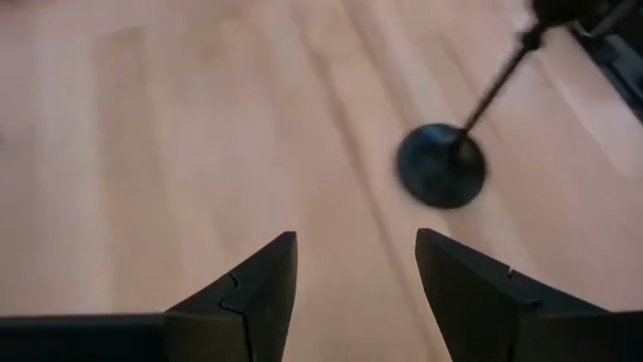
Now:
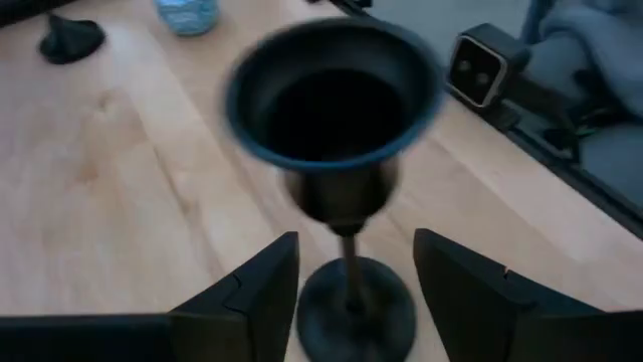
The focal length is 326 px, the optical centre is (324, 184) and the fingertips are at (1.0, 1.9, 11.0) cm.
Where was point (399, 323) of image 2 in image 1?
[475, 177]
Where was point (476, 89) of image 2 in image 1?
[591, 19]
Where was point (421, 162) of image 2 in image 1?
[523, 77]
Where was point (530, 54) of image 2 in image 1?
out of view
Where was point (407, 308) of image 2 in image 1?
[483, 170]
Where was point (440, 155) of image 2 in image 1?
[537, 72]
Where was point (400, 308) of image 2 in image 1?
[478, 168]
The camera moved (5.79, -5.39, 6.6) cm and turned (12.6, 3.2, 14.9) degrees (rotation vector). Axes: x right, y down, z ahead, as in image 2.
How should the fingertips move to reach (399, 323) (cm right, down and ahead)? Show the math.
Same point in image 1: (475, 177)
Lens distortion: small
Corrected for the turn = (475, 177) rotated by (-12.6, -3.2, -14.9) degrees = (457, 212)
Disparity in y = 212 - 323 = -111 px
Pixels from centre = 212 - 184 = 28 px
Depth = (focal length × move down - pixels from centre × move ahead) / disparity = (326 × (-5.39) - 28 × 6.6) / (-111) = (-1757.14 - 184.8) / (-111) = -1941.94 / (-111) = 17.5 cm
Right of the camera = (x - centre x) × depth / focal length = (399 - 324) × 17.5 / 326 = 4.0 cm
Down from the camera = (y - centre y) × depth / focal length = (323 - 184) × 17.5 / 326 = 7.5 cm
Offset = (right, down, depth) - fingertips = (4.0, 7.5, 17.5) - (1.0, 1.9, 11.0) = (3.0, 5.6, 6.5) cm
Between the fingers? no
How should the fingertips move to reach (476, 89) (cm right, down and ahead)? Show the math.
Same point in image 1: (591, 19)
Lens distortion: small, but there's too little parallax to triangulate reliably
Estimated depth ≈ 24.3 cm
Right of the camera ≈ 11.5 cm
Down from the camera ≈ -7.1 cm
Offset = (right, down, depth) - fingertips = (11.5, -7.1, 24.3) - (1.0, 1.9, 11.0) = (10.5, -9.0, 13.3) cm
Between the fingers? no
